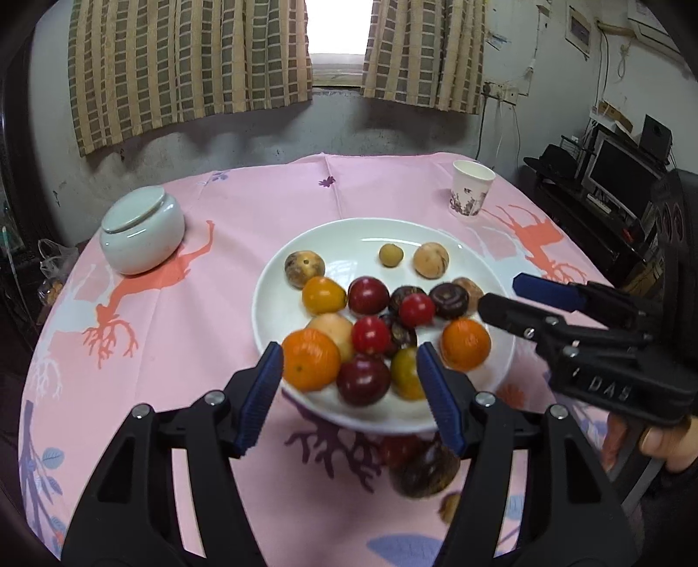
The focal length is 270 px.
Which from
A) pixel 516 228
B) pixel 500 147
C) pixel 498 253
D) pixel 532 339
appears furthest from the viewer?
pixel 500 147

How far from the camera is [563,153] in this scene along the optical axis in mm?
839

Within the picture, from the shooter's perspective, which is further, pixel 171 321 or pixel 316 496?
pixel 171 321

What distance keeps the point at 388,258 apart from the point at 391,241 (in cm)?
3.6

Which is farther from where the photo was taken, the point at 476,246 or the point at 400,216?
the point at 400,216

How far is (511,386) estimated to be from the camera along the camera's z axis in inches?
8.32

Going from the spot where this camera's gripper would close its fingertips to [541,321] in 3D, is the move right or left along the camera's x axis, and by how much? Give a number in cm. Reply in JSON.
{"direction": "right", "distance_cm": 9.5}

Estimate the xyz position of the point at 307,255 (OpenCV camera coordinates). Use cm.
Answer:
(-4.3, -2.3, 27.4)

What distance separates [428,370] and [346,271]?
8.28 inches

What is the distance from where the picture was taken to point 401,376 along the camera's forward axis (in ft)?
0.612

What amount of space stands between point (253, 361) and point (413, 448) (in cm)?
15.2

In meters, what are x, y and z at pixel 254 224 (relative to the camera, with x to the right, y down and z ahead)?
(-0.133, -0.074, 0.357)

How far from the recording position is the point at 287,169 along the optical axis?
1.618 ft

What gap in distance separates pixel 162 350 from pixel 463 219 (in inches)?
17.55

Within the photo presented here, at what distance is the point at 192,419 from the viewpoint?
0.197ft

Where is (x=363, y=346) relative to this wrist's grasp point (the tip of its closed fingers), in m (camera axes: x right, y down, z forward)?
(0.011, 0.016, 0.061)

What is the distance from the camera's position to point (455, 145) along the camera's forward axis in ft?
3.300

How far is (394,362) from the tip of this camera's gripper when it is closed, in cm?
7.8

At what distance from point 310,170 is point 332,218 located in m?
0.172

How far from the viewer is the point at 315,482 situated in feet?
0.509

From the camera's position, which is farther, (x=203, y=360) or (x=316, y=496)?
(x=203, y=360)

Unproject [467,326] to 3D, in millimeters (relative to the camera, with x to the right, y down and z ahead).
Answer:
(98, 40, 202)

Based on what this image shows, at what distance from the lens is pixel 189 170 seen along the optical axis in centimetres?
82.9

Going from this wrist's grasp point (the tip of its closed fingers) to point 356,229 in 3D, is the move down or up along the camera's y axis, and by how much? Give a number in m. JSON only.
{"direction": "up", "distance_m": 0.094}

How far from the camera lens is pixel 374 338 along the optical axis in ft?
0.632

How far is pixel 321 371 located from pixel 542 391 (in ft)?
0.736

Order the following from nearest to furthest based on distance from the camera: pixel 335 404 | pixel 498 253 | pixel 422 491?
pixel 422 491 < pixel 335 404 < pixel 498 253
